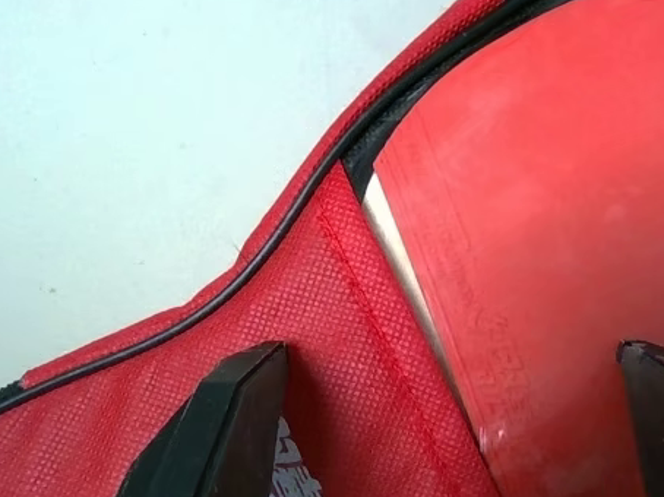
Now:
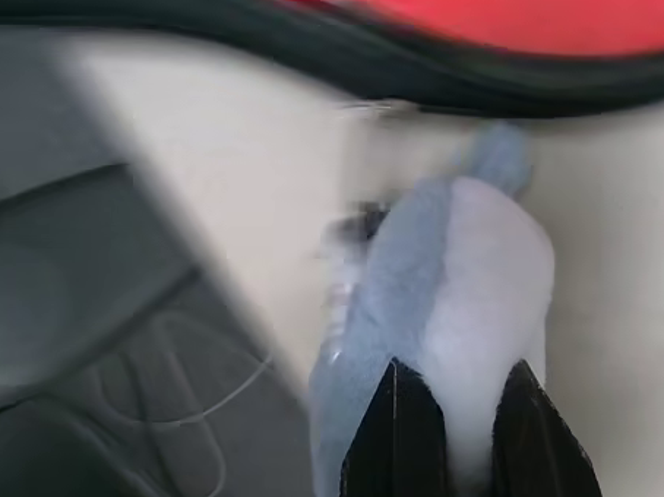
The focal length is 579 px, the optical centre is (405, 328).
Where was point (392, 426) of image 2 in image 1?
on the gripper
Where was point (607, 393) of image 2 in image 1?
out of view
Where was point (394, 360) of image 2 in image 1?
moved
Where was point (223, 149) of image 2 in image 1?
out of view
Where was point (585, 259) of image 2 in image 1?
out of view
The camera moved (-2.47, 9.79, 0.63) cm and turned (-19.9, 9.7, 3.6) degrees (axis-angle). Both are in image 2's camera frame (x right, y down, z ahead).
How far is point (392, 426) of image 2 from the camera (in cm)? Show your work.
Match in image 1: it moves with the camera, so can't triangulate
Depth by eye ≈ 9.6 cm
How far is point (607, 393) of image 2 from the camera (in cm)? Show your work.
Match in image 1: out of view, so can't triangulate
Depth by eye ≈ 17.9 cm
